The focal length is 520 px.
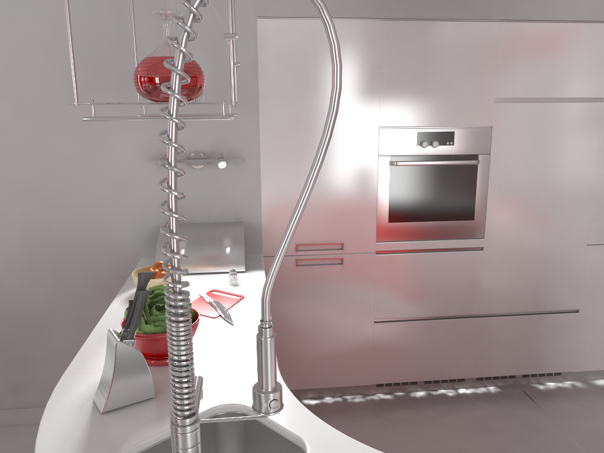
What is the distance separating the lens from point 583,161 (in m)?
2.80

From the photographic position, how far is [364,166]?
105 inches

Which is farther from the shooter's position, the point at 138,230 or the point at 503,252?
the point at 503,252

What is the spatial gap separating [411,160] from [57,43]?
1.78 m

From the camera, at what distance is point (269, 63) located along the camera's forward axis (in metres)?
2.51

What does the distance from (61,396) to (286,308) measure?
1.53m

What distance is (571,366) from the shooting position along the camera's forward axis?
3.06 metres

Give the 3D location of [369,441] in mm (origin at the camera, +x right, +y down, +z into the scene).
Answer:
(335, 1065, 2592)

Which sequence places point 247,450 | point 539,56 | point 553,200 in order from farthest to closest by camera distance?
1. point 553,200
2. point 539,56
3. point 247,450

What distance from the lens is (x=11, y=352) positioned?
2677 mm

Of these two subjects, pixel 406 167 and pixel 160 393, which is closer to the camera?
pixel 160 393

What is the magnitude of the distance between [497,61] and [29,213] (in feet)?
7.98

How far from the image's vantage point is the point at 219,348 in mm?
1631

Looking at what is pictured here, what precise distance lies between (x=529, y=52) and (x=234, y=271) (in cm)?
184

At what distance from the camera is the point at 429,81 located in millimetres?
2614

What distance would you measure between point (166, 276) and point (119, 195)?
2.02m

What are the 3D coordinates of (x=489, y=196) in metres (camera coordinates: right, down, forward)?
(1.00, -0.16, 2.78)

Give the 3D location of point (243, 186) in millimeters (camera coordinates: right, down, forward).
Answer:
(-291, -200, 2624)

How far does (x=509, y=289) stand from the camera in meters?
2.91

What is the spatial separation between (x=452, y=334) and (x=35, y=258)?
2234mm

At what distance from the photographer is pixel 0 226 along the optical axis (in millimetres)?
2536

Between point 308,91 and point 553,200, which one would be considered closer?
point 308,91

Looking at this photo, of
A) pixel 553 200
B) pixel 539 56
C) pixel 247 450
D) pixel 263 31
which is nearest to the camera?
pixel 247 450
